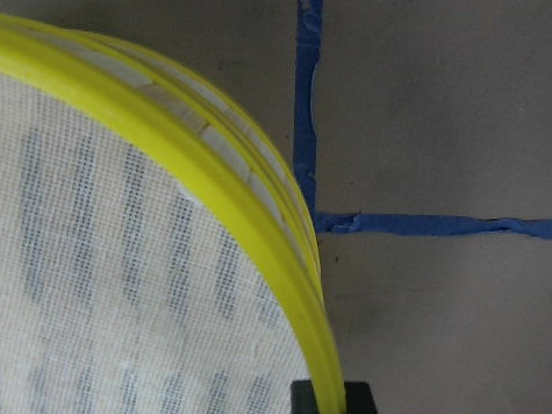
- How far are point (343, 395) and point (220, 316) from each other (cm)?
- 4.5cm.
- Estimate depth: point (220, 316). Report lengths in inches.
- 6.3in.
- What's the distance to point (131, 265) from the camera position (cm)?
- 15.7cm.
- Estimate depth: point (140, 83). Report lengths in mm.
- 123mm.
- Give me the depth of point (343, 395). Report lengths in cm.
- 13.4cm.
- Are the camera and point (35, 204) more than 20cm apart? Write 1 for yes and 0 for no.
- 0
